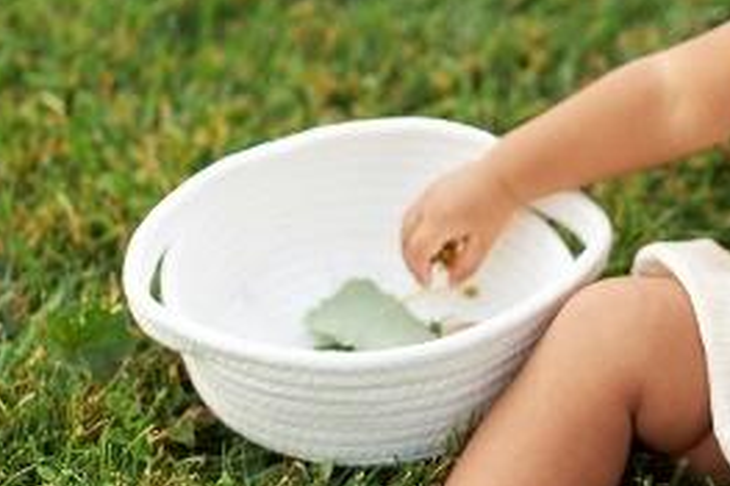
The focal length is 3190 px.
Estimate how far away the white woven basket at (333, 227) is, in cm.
160.6
